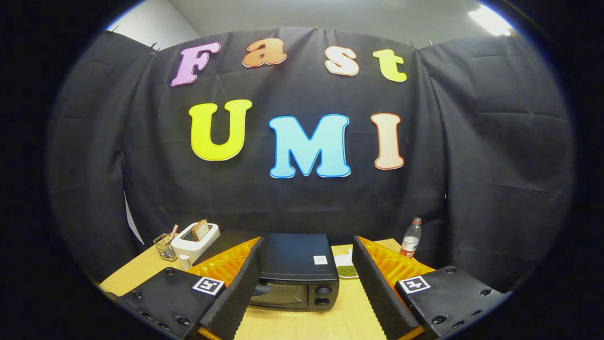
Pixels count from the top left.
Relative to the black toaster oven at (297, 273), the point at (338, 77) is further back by 16.9in.
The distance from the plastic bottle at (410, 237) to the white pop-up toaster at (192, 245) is 27.4in.
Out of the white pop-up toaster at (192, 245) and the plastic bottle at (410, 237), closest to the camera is the white pop-up toaster.
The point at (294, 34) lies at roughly 27.7in from the camera.
